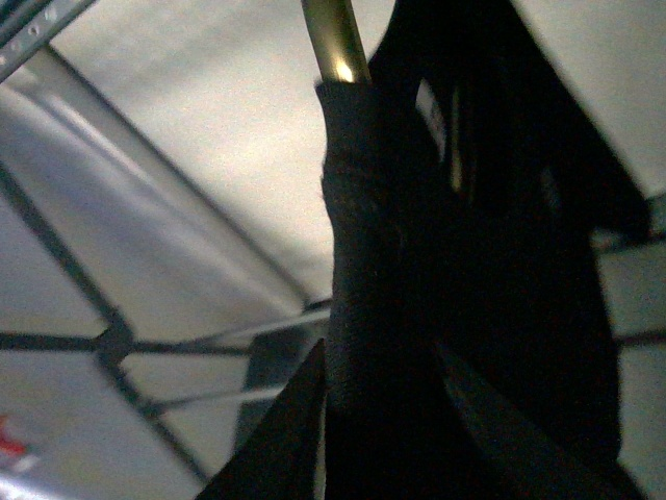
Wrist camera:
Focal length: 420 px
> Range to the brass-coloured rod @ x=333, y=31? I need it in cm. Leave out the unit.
9.7
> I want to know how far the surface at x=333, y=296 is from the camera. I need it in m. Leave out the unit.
0.086
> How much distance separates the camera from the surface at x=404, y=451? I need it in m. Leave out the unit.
0.077
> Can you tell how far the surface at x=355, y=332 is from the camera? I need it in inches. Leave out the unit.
3.2
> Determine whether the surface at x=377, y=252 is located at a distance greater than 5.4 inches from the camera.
nope
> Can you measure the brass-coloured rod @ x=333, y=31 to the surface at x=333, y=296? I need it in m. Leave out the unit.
0.062
